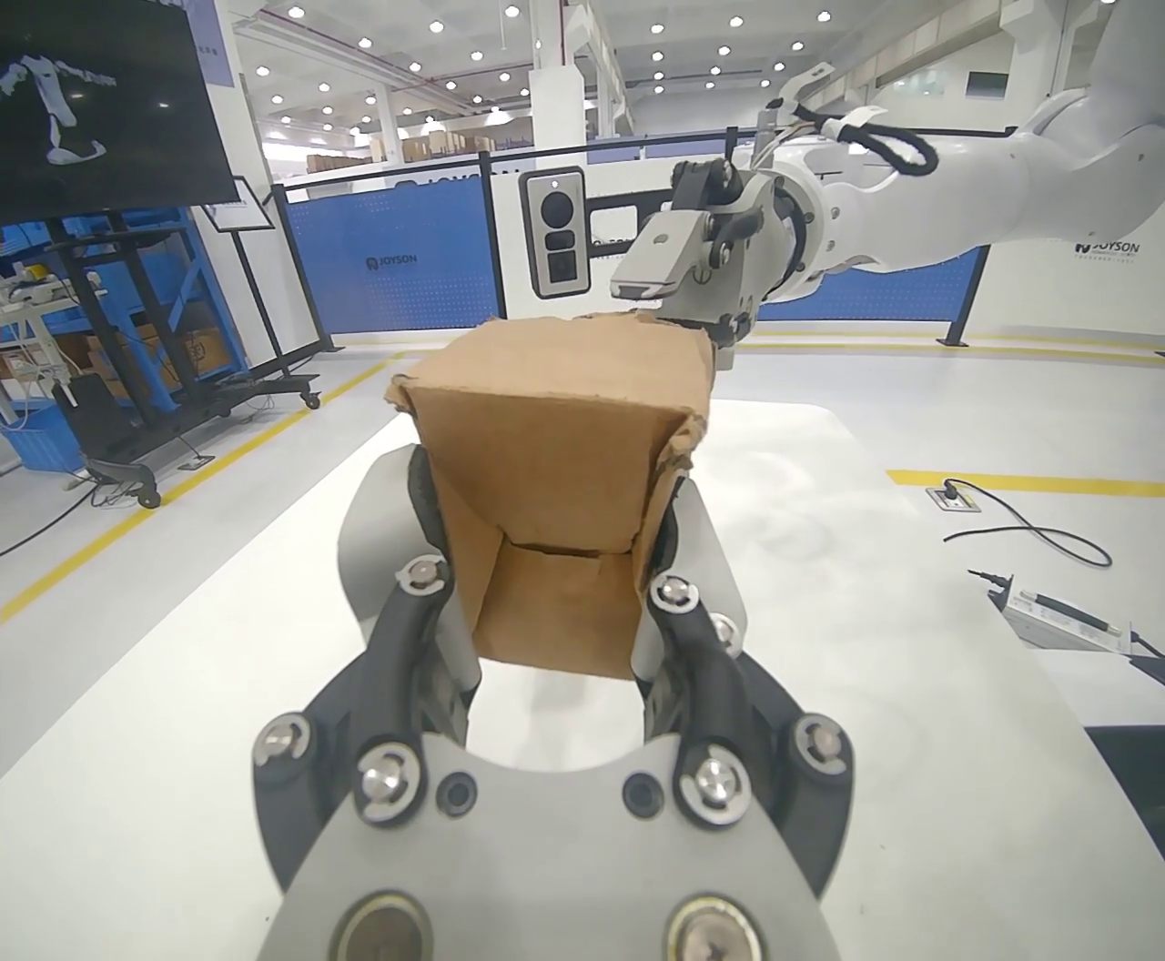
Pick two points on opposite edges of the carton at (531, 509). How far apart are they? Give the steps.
Physical size ≈ 10.5 cm
Edges: (510, 662), (559, 318)
Size in the image = √((559 - 510)² + (662 - 318)²) = 347 px
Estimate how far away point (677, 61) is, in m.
4.654
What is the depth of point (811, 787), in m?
0.061
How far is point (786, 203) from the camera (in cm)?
22.7
